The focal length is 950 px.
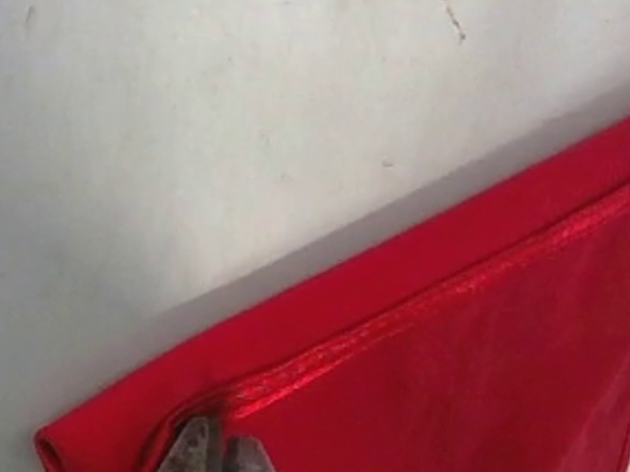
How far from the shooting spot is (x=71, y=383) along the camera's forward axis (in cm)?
12.3

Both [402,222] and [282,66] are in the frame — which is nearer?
[282,66]

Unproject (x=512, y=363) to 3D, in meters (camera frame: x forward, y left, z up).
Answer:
(0.230, -0.047, -0.031)

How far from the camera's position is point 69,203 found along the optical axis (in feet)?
0.37

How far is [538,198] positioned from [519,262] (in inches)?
0.56

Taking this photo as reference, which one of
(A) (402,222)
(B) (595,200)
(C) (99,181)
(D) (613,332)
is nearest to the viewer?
(C) (99,181)

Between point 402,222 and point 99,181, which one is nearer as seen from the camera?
point 99,181

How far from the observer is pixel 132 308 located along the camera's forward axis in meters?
0.13

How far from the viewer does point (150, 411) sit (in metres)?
0.14

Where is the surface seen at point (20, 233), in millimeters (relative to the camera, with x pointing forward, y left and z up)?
(109, 35, 0)

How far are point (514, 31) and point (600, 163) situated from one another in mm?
56

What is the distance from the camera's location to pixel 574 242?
0.758ft

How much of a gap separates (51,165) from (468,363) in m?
0.13

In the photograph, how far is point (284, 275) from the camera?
0.15 meters

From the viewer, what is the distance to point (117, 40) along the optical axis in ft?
0.37

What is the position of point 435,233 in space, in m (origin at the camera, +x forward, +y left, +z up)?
(0.184, -0.022, 0.000)

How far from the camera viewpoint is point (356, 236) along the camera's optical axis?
6.48 inches

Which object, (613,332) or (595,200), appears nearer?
(595,200)

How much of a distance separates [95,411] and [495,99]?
0.329ft

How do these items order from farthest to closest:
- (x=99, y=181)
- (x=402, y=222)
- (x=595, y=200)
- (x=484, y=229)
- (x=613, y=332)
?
(x=613, y=332) > (x=595, y=200) > (x=484, y=229) > (x=402, y=222) > (x=99, y=181)

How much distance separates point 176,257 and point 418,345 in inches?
2.93

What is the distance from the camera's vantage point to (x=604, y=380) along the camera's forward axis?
10.91 inches

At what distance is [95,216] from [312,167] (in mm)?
42
